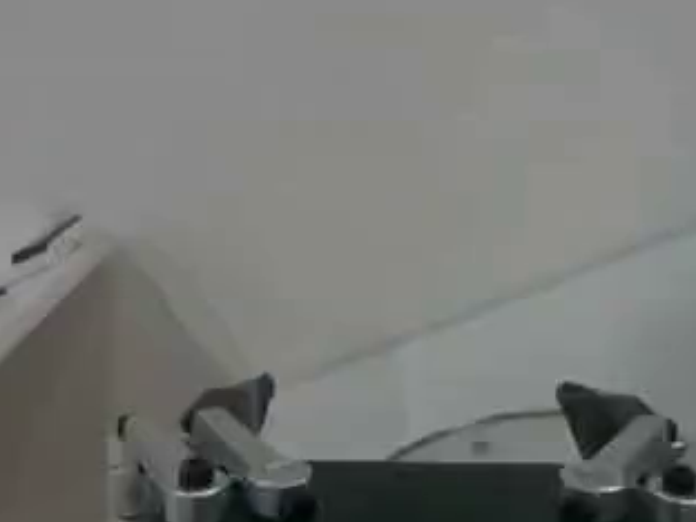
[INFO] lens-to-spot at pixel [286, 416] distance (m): 0.685
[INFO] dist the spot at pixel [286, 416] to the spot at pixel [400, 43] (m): 0.348
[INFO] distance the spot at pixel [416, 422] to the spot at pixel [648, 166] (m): 0.303
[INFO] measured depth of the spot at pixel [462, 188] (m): 0.656
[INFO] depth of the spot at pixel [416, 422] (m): 0.579
